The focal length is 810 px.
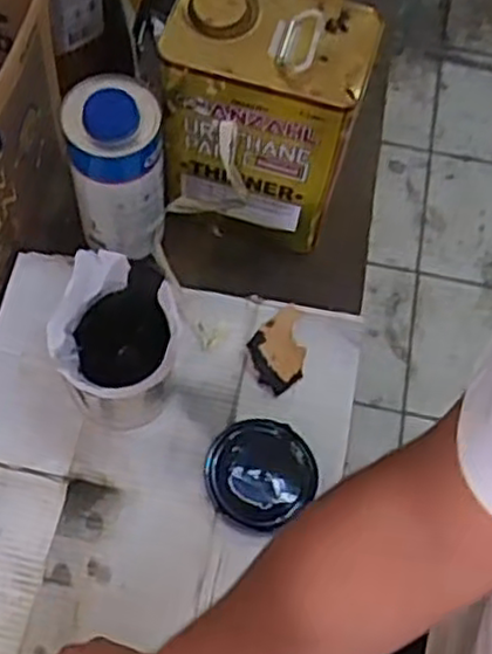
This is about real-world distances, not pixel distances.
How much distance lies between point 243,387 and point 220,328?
0.065 metres

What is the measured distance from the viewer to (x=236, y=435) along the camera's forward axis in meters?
0.752

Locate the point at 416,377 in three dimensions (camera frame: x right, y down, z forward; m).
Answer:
(0.327, 0.097, 1.581)

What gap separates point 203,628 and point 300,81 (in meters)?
0.410

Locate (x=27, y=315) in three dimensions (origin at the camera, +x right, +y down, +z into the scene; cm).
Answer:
(-21.5, -1.1, 79.0)

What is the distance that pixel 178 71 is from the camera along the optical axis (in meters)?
0.647

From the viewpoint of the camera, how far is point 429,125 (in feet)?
6.003

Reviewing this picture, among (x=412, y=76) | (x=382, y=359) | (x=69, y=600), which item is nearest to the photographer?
(x=69, y=600)

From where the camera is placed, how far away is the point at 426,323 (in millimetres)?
1629

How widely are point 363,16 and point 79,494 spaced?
1.563 ft

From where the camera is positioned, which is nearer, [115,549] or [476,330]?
[115,549]

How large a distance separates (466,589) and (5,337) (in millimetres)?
501

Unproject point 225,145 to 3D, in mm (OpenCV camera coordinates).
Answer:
(-18, -160, 717)

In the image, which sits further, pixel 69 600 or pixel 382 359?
pixel 382 359

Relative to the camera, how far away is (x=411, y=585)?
0.442 meters

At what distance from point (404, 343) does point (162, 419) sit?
93.0 cm

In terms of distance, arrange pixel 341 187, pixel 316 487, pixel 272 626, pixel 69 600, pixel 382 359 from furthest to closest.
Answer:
pixel 382 359 > pixel 341 187 > pixel 316 487 > pixel 69 600 > pixel 272 626

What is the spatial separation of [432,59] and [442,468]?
167.6 cm

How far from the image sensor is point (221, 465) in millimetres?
735

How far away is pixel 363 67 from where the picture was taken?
0.641 meters

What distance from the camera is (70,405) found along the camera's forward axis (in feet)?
2.469

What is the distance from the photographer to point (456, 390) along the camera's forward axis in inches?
62.02

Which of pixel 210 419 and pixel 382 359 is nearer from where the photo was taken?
pixel 210 419
